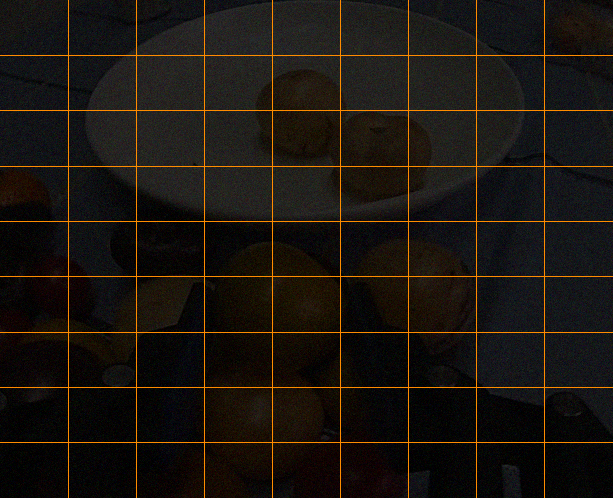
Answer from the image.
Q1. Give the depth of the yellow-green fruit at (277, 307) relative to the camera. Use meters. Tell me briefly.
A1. It's roughly 0.111 metres from the lens.

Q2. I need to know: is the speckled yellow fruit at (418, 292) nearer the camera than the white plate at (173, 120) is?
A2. yes

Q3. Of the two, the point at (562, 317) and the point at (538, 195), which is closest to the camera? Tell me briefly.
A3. The point at (562, 317), I think.

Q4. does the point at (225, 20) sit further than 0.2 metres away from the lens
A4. yes

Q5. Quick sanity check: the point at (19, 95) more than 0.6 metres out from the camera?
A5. no

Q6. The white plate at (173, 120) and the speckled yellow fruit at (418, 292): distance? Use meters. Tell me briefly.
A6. Best guess: 0.196 metres.

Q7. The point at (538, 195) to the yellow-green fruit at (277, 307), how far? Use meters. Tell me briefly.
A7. ~0.166 metres

